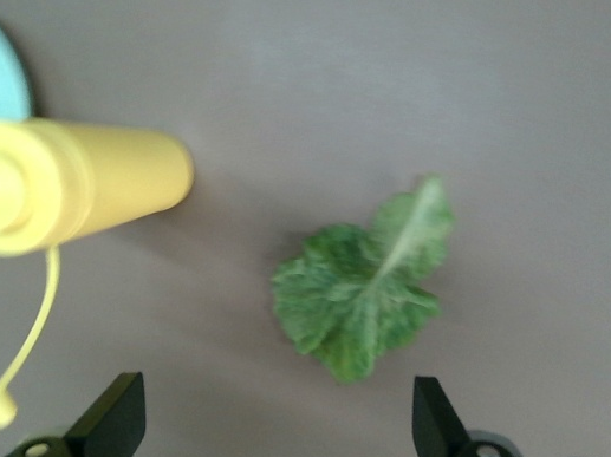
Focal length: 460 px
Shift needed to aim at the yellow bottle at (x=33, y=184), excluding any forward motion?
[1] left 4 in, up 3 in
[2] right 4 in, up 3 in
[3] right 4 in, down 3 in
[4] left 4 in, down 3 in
1
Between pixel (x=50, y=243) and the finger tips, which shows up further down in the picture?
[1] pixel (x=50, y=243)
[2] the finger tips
2
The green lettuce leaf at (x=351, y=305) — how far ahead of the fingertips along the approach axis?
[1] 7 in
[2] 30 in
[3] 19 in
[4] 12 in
1
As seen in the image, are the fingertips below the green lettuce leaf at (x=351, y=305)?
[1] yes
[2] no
1
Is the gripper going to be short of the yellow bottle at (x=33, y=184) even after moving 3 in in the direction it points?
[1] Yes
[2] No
2
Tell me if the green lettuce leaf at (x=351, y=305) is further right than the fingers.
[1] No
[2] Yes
2
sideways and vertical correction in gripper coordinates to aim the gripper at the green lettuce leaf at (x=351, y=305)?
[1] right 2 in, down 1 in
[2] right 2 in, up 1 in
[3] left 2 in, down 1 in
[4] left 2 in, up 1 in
1
